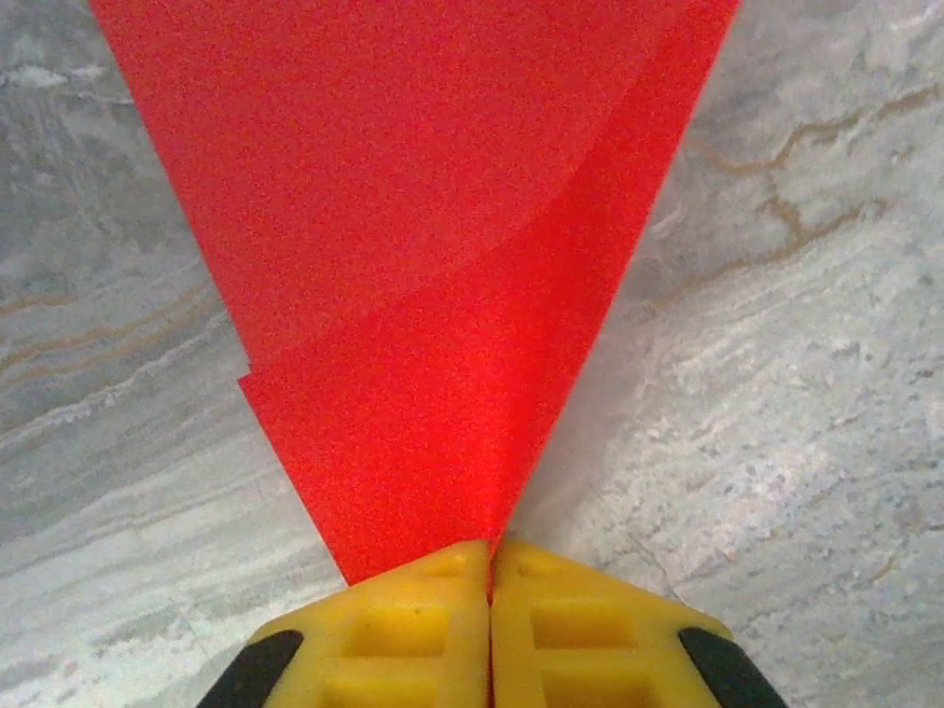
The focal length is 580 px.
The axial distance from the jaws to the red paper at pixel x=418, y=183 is 30 millimetres.
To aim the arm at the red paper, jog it 12 millimetres to the left and 56 millimetres up.
